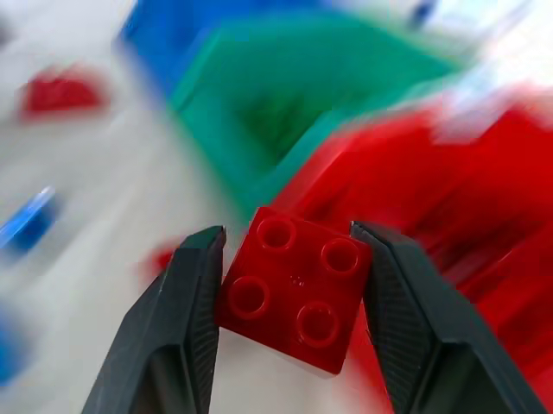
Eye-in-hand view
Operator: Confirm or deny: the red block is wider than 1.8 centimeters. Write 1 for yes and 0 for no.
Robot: 1
